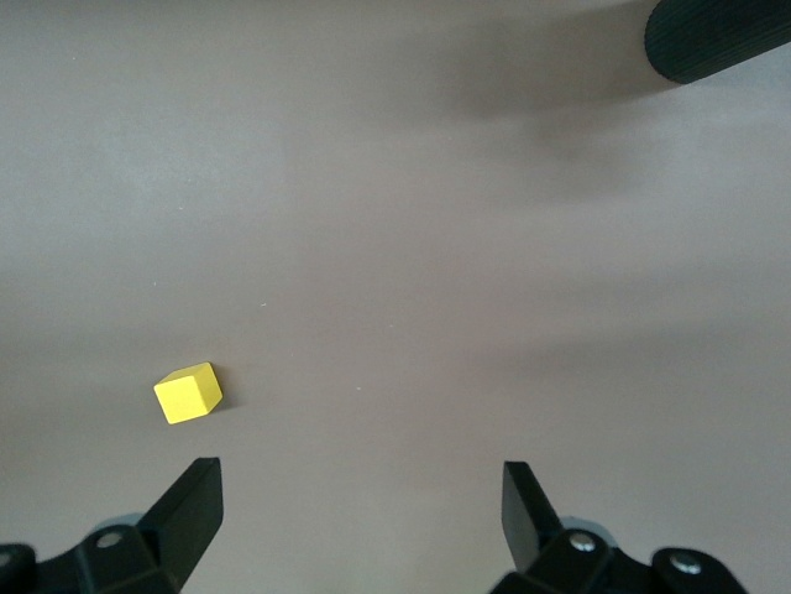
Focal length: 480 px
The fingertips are 405 mm off the work surface.
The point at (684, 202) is 0 mm above the work surface.
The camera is 554 mm above the work surface.
